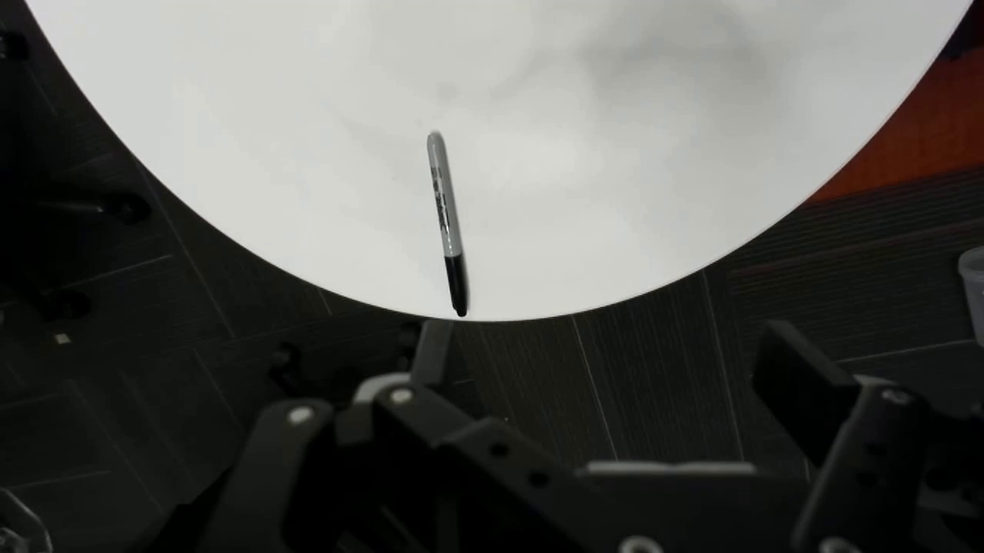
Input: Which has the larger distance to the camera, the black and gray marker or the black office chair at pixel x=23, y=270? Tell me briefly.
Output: Farther: the black office chair
